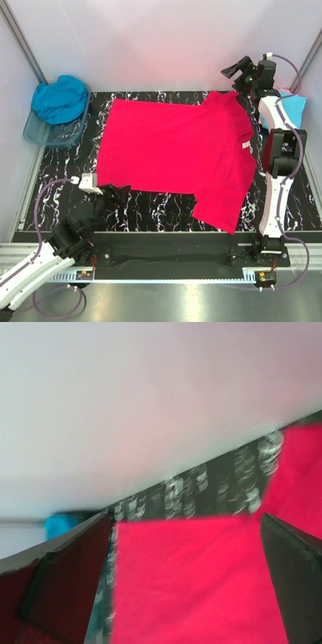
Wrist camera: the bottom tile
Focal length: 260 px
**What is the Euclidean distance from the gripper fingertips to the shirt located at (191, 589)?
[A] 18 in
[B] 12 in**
B

